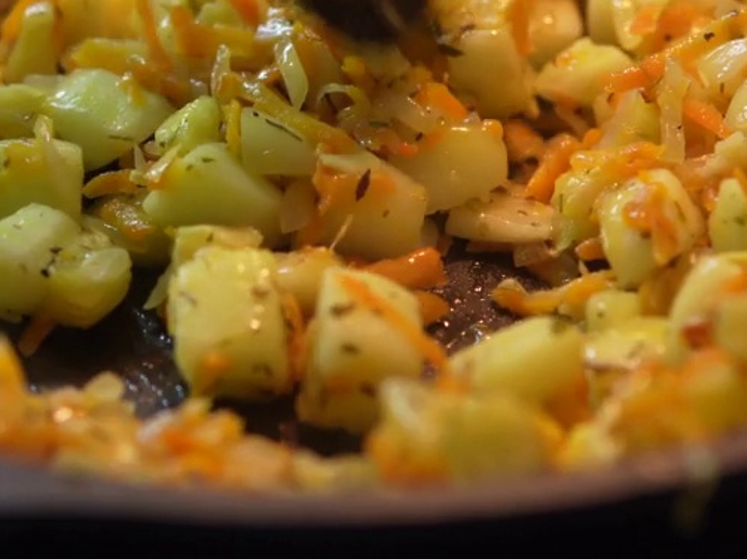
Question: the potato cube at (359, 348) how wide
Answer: 19 millimeters.

